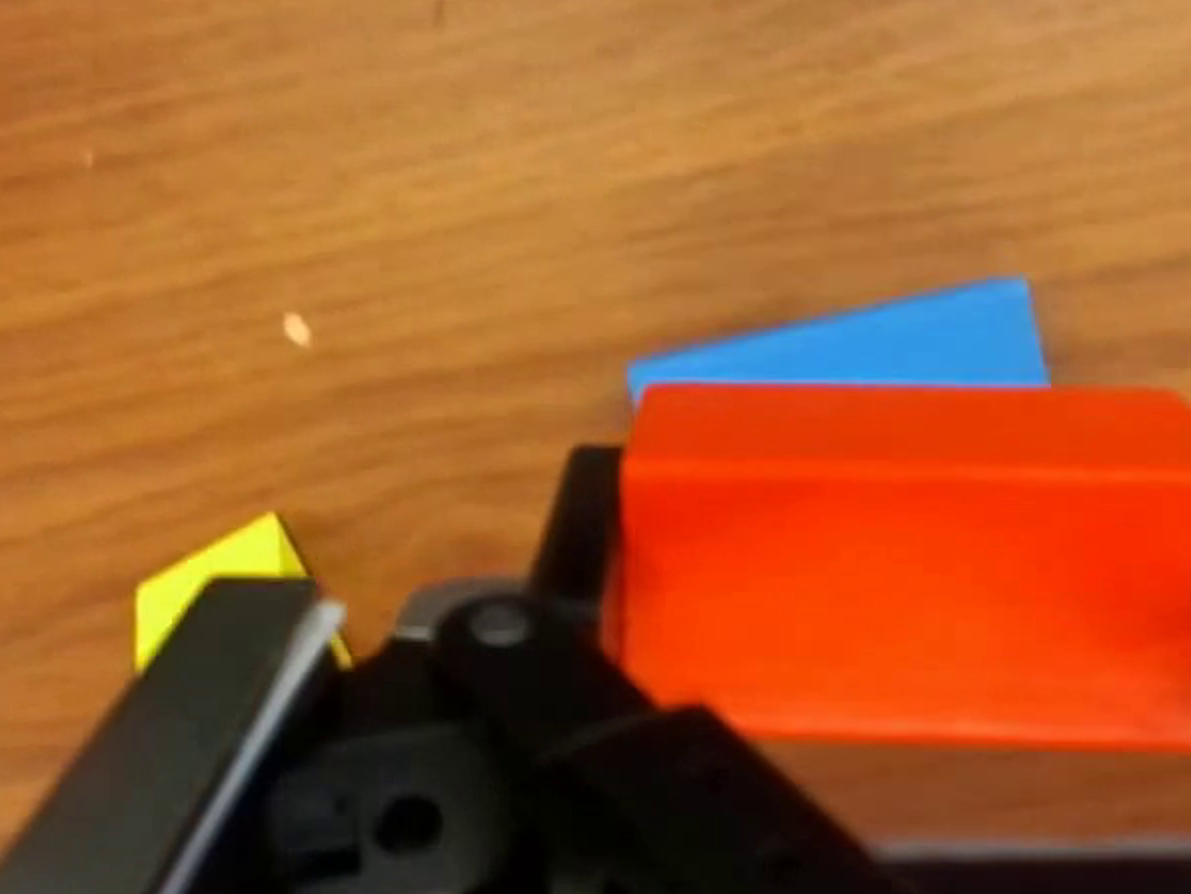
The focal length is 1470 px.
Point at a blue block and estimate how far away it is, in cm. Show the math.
Position in the image: (948, 339)
Edges: (692, 346), (1036, 331)
Span in pixels = √((1036 − 692)² + (346 − 331)²) = 344 px
True span ≈ 5.3 cm
Depth = focal length × true span / span in pixels = 1470 × 5.3 / 344 = 22.6 cm
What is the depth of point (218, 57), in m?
0.265
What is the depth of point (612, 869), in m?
0.090
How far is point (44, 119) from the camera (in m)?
0.270
